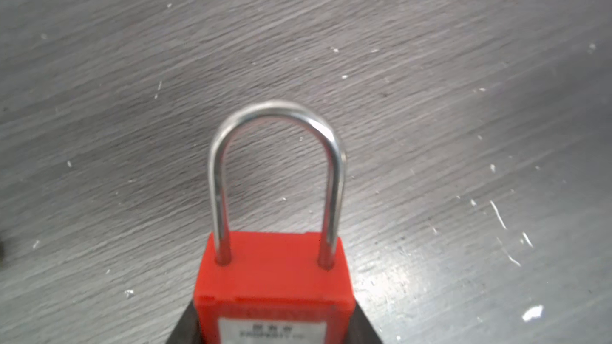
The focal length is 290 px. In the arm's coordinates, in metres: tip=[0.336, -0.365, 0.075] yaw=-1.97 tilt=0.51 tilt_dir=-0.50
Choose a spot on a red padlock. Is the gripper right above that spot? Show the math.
Red padlock: at (270, 274)
Spot straight below the gripper: (267, 311)
Offset right in the picture ≈ 0.000 m
Offset up in the picture ≈ 0.020 m
Picture right, in the arm's axes = (cos(yaw), sin(yaw)) = (cos(-1.97), sin(-1.97)) = (-0.389, -0.921)
Picture up, in the arm's axes = (-sin(yaw), cos(yaw)) = (0.921, -0.389)
Move = offset right × picture right + offset up × picture up = 0.000 × (-0.389, -0.921) + 0.020 × (0.921, -0.389) = (0.018, -0.008) m
New position = tip + move = (0.336, -0.365) + (0.018, -0.008) = (0.354, -0.373) m
Length of the move = √(0.018² + (-0.008)²) = 0.01970 m
Lined up (within 0.02 m)? 0.01970 < 0.02, so yes
